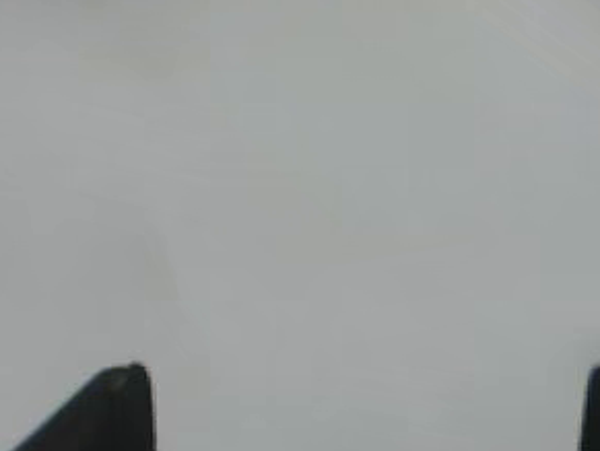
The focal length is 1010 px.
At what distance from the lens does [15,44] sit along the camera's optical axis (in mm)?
398

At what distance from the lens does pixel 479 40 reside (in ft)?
1.320

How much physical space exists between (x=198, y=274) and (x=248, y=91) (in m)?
0.084

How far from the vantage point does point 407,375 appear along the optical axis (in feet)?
1.031

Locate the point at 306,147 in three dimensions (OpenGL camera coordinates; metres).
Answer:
(0.002, 0.029, -0.368)

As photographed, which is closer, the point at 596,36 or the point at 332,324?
the point at 332,324

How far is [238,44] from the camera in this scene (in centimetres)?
39.9

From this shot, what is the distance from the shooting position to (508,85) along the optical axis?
387 mm

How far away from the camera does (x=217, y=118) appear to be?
0.376 m

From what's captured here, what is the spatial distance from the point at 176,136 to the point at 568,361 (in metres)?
0.158

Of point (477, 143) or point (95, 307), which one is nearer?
point (95, 307)

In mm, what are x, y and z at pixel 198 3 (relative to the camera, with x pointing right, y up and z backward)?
(-41, 92, -414)

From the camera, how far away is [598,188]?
0.357m

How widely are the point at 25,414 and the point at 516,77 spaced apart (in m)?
0.217

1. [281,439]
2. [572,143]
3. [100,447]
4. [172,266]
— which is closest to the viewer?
[100,447]

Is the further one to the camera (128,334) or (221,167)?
(221,167)

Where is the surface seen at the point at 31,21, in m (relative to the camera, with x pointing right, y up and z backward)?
(-0.107, 0.082, -0.406)

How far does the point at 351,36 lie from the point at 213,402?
16.7 cm

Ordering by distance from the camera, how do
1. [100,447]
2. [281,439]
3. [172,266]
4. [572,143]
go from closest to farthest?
[100,447] < [281,439] < [172,266] < [572,143]

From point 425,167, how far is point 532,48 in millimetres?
79

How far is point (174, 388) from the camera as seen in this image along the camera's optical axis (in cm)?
31.1

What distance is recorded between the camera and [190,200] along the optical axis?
0.353m
